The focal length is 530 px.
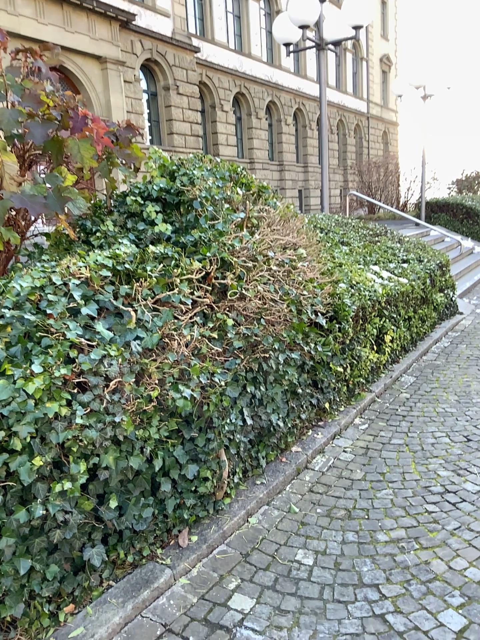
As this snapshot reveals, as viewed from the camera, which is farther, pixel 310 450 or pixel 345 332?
pixel 345 332

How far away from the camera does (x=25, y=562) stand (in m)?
1.96

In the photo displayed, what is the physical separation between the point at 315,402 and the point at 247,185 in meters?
1.73

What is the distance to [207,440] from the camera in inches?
110

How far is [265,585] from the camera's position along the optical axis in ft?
7.61

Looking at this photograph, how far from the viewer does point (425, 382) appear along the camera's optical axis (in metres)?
4.60

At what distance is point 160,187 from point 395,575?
2.40 metres

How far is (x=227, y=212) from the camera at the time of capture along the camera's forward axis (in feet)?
11.0

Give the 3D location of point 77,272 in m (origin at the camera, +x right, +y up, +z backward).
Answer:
(-0.70, 0.18, -2.31)

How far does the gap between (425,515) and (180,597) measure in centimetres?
131

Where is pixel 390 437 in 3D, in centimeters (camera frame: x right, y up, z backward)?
(104, -86, -366)

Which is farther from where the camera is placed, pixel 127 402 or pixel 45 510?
pixel 127 402

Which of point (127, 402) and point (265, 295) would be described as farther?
point (265, 295)

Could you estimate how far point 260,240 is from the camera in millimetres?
3473

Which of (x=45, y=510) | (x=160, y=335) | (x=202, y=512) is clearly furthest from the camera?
(x=202, y=512)

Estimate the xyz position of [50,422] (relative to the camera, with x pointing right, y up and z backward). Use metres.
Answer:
(-0.70, -0.41, -1.97)

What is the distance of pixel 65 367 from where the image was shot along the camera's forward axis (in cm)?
200

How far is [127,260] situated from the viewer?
250cm

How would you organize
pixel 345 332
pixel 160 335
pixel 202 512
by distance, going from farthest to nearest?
pixel 345 332 → pixel 202 512 → pixel 160 335

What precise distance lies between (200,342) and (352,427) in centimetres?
171

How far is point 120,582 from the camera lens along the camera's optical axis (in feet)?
7.39

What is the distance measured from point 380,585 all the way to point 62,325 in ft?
5.67

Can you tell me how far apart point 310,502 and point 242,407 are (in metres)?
0.64
